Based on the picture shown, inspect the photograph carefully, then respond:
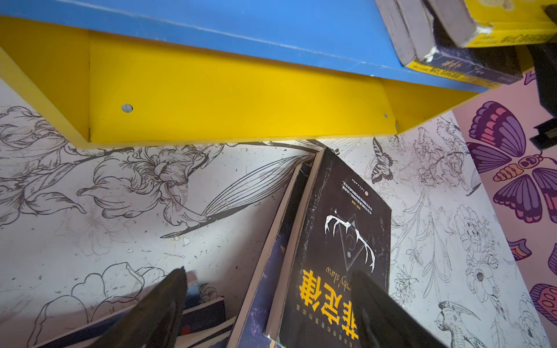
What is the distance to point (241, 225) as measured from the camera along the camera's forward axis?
22.8cm

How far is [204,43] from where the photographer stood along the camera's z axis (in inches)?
4.53

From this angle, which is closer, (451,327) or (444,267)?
(451,327)

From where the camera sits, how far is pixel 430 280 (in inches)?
12.62

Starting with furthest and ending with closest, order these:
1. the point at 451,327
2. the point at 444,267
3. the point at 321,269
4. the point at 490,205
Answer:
the point at 490,205 → the point at 444,267 → the point at 451,327 → the point at 321,269

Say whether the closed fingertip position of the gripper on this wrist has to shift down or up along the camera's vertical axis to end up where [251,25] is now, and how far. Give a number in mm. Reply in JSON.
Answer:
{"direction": "up", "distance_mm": 136}

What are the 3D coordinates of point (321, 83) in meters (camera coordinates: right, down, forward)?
(0.093, -0.140, 0.339)

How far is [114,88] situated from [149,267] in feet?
0.572

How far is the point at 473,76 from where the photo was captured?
0.763ft

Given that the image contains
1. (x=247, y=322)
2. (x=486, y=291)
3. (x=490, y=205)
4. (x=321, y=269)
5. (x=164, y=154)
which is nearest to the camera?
(x=247, y=322)

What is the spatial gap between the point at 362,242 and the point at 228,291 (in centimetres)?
16.7

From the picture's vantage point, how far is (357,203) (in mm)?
263

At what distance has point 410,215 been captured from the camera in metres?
0.350

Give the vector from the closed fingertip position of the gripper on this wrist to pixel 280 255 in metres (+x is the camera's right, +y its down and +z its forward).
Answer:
(0.013, 0.026, 0.093)

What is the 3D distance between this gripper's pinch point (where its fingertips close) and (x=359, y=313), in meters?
0.043

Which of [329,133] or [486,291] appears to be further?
[486,291]

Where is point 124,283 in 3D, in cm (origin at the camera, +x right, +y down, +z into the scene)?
(-12.6, 9.4, 17.3)

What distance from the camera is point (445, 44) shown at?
0.586 feet

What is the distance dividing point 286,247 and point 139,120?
19.5cm

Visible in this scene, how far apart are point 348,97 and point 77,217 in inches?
15.84

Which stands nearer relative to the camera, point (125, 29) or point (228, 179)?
point (125, 29)

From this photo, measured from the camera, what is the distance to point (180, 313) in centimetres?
8.9

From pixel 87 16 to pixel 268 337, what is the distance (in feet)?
0.692

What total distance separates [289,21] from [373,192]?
245mm

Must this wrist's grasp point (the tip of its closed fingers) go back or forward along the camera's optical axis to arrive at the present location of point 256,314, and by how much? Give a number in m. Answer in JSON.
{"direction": "forward", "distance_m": 0.062}

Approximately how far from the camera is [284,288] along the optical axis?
0.164m

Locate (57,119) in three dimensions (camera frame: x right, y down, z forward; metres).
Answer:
(-0.157, -0.035, 0.145)
